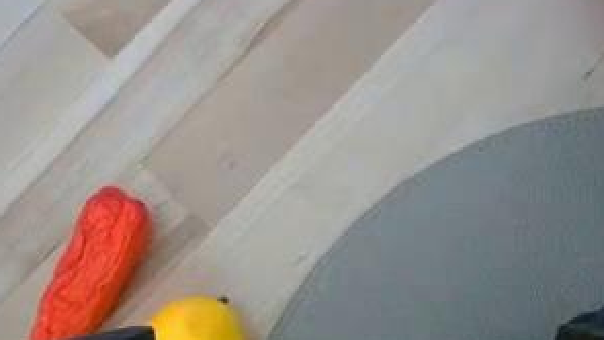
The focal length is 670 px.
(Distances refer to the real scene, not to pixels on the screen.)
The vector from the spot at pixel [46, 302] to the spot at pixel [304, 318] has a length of 11.0 cm.
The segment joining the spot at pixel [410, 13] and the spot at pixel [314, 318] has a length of 14.9 cm.
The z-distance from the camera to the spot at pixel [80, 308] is 27.1 cm.
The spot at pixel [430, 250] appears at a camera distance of 29.2 cm.
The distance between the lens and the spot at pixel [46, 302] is 27.1 cm.
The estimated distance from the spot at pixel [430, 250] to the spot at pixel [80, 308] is 15.2 cm.
